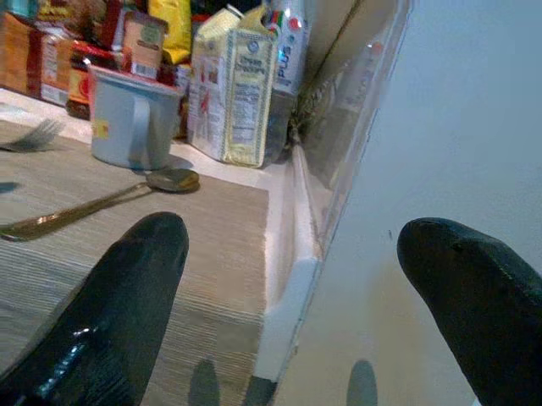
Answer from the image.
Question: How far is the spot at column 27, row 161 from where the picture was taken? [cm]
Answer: Approximately 27.4cm

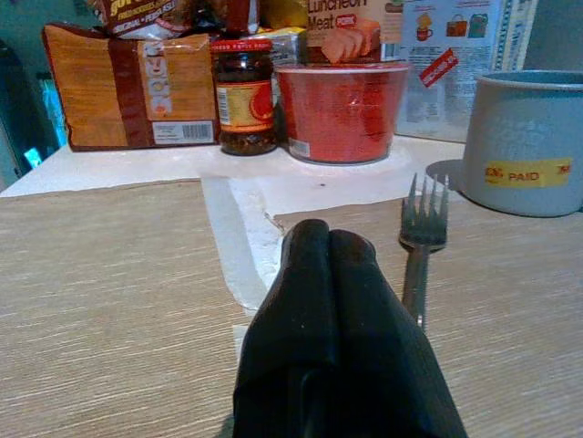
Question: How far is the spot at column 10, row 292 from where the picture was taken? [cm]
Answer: Approximately 17.3cm

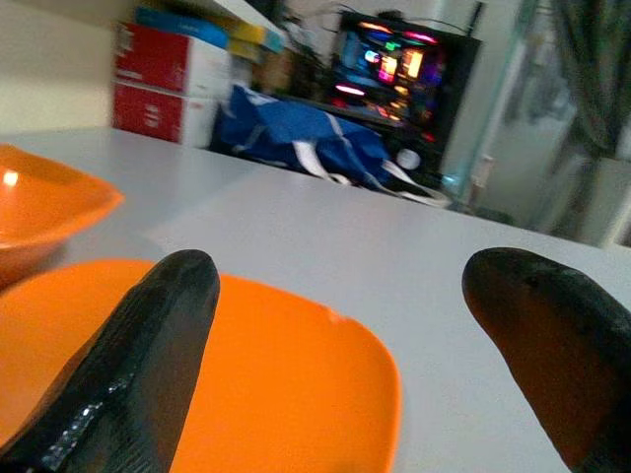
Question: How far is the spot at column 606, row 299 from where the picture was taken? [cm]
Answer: Approximately 6.8cm

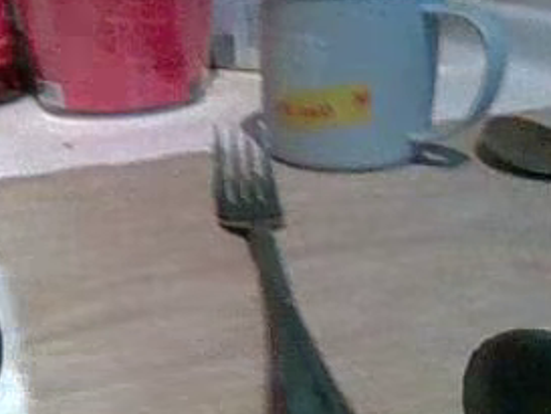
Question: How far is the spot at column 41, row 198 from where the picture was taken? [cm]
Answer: Approximately 34.1cm

